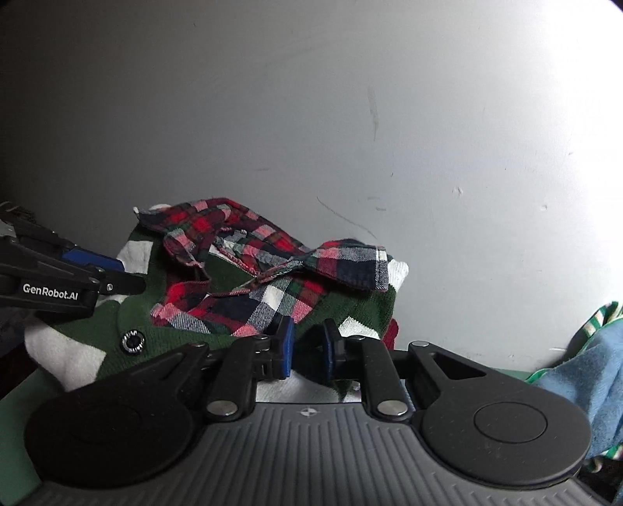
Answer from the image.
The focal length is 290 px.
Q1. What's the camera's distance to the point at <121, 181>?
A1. It's roughly 32.9 centimetres from the lens.

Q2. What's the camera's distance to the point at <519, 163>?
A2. It's roughly 18.2 centimetres from the lens.

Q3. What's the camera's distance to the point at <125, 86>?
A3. It's roughly 26.8 centimetres from the lens.

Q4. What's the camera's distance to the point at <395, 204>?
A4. It's roughly 23.2 centimetres from the lens.

